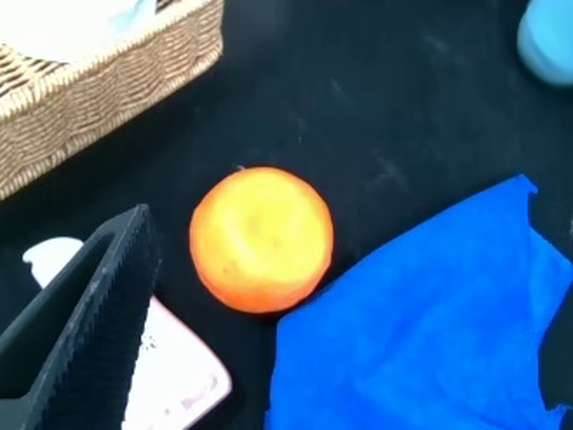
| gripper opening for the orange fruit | 7.0cm |
